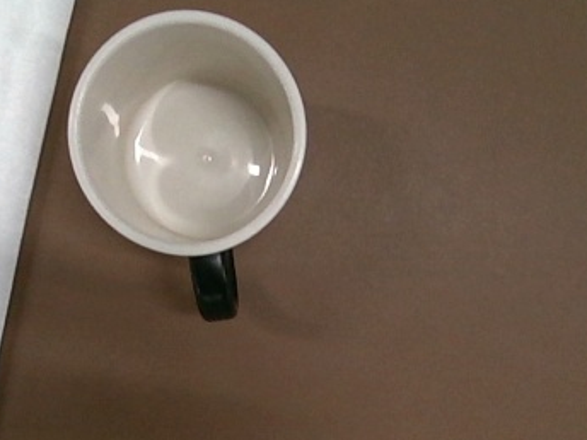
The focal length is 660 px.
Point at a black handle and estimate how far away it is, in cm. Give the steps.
Position in the image: (210, 272)
Endpoints: (195, 290), (235, 283)
Size in pixels = √((235 − 195)² + (290 − 283)²) = 41 px
Physical size ≈ 1.9 cm
Distance from the camera = focal length × physical size / size in pixels = 660 × 1.9 / 41 = 30.6 cm
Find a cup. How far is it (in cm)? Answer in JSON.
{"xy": [186, 120], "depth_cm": 34.2}
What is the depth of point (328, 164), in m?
0.345
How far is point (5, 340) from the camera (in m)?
0.361
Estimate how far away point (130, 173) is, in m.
0.346
